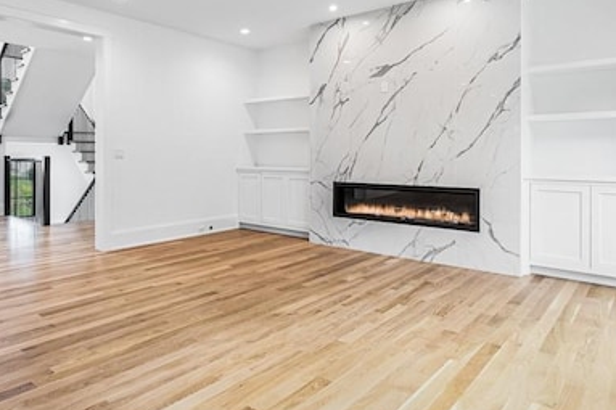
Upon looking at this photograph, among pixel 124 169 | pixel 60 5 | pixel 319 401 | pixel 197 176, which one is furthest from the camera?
pixel 197 176

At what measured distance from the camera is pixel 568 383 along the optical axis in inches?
99.2

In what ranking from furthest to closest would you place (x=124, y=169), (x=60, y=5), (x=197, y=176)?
1. (x=197, y=176)
2. (x=124, y=169)
3. (x=60, y=5)

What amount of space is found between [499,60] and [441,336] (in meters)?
2.84

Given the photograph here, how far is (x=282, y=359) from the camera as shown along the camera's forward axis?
2.61 m

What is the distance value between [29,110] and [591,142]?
8.26 m

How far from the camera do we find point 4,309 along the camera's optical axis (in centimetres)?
320

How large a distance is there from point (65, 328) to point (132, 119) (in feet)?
10.4

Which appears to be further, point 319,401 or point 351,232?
point 351,232

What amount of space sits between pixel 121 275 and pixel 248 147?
3.45 metres

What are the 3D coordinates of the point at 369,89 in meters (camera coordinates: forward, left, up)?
(5.36, -0.69, 1.36)

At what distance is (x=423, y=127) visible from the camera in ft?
16.5

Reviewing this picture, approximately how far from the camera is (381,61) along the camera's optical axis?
524cm

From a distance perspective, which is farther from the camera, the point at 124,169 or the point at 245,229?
the point at 245,229

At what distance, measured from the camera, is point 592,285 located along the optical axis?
4.43 metres

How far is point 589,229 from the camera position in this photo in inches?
174

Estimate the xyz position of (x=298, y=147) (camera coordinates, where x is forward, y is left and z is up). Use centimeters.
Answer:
(688, 17, 88)

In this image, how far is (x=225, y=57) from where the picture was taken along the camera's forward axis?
262 inches

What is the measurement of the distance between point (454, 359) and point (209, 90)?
497 cm

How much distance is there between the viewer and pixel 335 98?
18.5 ft

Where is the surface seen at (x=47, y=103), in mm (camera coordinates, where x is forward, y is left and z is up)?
(7661, 4691, 1815)

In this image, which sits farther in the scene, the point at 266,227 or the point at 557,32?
the point at 266,227

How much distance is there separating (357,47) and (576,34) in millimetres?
2129
